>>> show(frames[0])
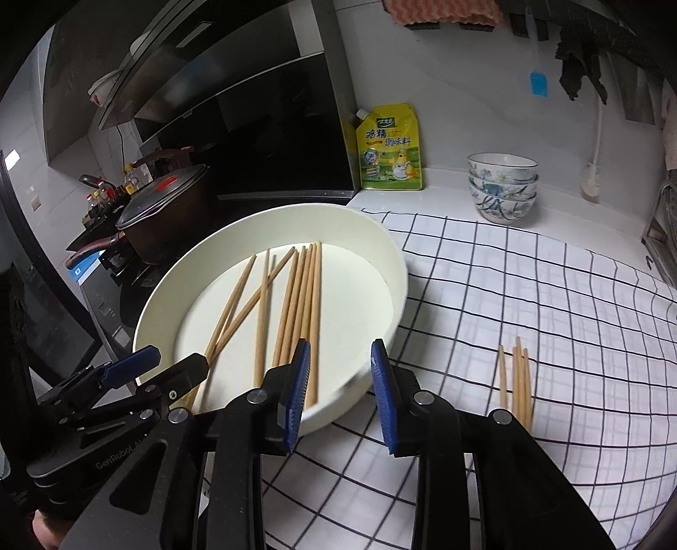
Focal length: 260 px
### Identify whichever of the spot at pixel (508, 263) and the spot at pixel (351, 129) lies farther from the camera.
Of the spot at pixel (508, 263) and the spot at pixel (351, 129), the one sitting further away is the spot at pixel (351, 129).

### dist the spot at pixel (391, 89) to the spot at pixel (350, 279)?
In the real scene, the spot at pixel (391, 89) and the spot at pixel (350, 279) are separated by 38.5 cm, point to point.

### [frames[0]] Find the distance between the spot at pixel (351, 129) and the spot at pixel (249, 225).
The spot at pixel (249, 225) lies at a distance from the spot at pixel (351, 129) of about 28.1 cm.

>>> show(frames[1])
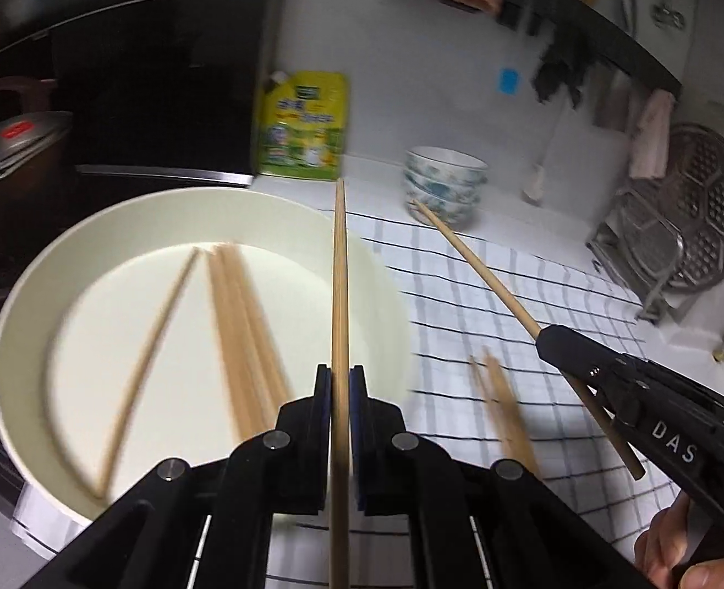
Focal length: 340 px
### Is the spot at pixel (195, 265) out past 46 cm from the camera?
nope

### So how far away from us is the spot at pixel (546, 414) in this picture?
The depth of the spot at pixel (546, 414) is 27.7 cm.

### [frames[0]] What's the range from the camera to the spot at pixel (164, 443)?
The spot at pixel (164, 443) lies at roughly 5.3 cm from the camera.

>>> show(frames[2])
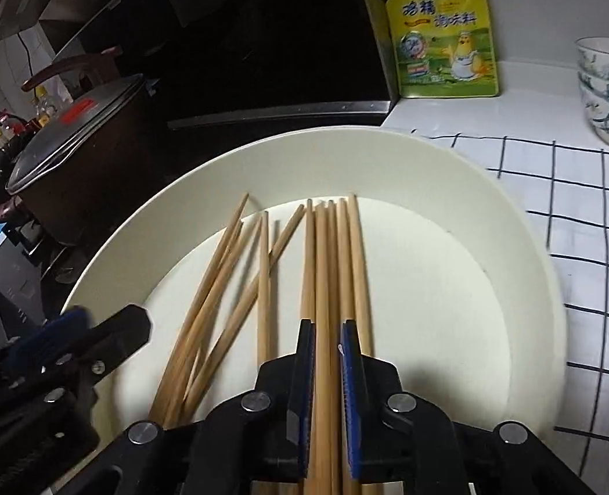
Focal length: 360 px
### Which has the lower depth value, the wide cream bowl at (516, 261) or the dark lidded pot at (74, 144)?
The wide cream bowl at (516, 261) and the dark lidded pot at (74, 144) differ in depth, and the closer of them is the wide cream bowl.

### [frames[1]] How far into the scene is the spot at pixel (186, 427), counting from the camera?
The camera is separated from the spot at pixel (186, 427) by 18.1 cm.

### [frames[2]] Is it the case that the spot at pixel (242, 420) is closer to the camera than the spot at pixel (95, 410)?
yep

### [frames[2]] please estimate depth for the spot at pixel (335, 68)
The spot at pixel (335, 68) is at a depth of 40.6 cm.

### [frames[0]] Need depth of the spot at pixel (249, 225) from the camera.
The camera's distance to the spot at pixel (249, 225) comes out to 34.1 cm.

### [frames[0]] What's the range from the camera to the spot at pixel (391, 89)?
Measured from the camera, the spot at pixel (391, 89) is 37.9 cm away.

